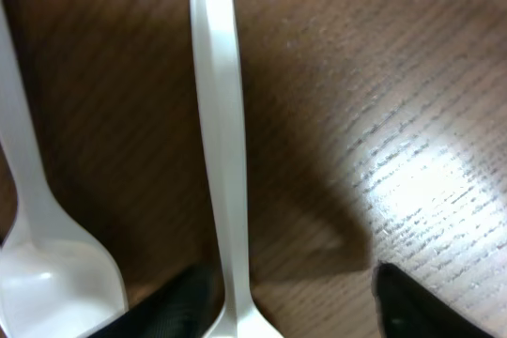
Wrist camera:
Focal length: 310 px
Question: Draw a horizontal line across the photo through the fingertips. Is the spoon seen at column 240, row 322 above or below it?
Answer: below

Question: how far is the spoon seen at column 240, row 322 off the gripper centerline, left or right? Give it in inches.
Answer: 0.6 inches to the left

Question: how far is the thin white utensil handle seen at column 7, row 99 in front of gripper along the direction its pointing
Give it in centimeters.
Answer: 0.9 centimeters

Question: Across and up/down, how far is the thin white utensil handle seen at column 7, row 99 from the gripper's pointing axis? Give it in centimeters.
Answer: 7.4 centimeters to the left / 5.4 centimeters up

